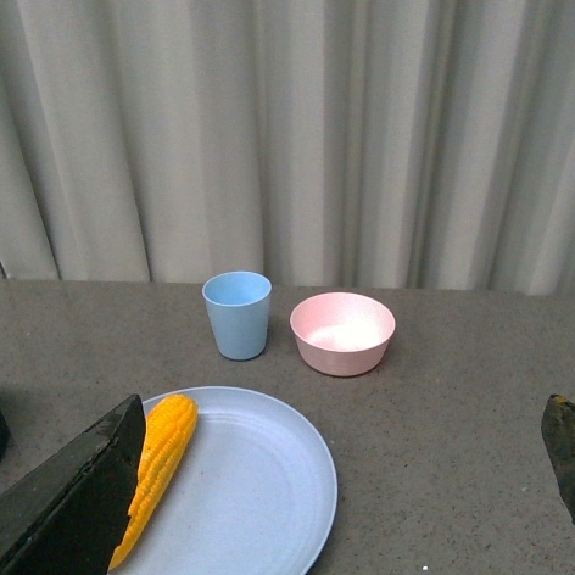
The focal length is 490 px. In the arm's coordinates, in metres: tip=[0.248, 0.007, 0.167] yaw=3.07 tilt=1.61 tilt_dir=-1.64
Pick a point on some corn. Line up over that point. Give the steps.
Corn: pixel (156, 468)
Going straight down, the gripper lands: below the picture
Gap right in the picture ≈ -0.125 m
Gap up in the picture ≈ 0.200 m
Picture right, in the arm's axes = (cos(yaw), sin(yaw)) = (cos(3.07), sin(3.07)) = (-0.997, 0.072)
Picture up, in the arm's axes = (-sin(yaw), cos(yaw)) = (-0.072, -0.997)
Move = gap right × picture right + gap up × picture up = -0.125 × (-0.997, 0.072) + 0.200 × (-0.072, -0.997) = (0.110, -0.208) m
Goal = tip + move = (0.248, 0.007) + (0.110, -0.208) = (0.358, -0.201) m
Distance to move = √(0.110² + (-0.208)²) = 0.235 m
Lined up before moving (within 0.02 m)? 0.235 ≥ 0.02, so no
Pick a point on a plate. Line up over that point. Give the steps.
Plate: pixel (246, 489)
Going straight down, the gripper lands: below the picture
Gap right in the picture ≈ -0.056 m
Gap up in the picture ≈ 0.210 m
Picture right, in the arm's axes = (cos(yaw), sin(yaw)) = (cos(3.07), sin(3.07)) = (-0.997, 0.072)
Picture up, in the arm's axes = (-sin(yaw), cos(yaw)) = (-0.072, -0.997)
Move = gap right × picture right + gap up × picture up = -0.056 × (-0.997, 0.072) + 0.210 × (-0.072, -0.997) = (0.041, -0.213) m
Goal = tip + move = (0.248, 0.007) + (0.041, -0.213) = (0.289, -0.206) m
Distance to move = √(0.041² + (-0.213)²) = 0.217 m
Lined up before moving (within 0.02 m)? 0.217 ≥ 0.02, so no
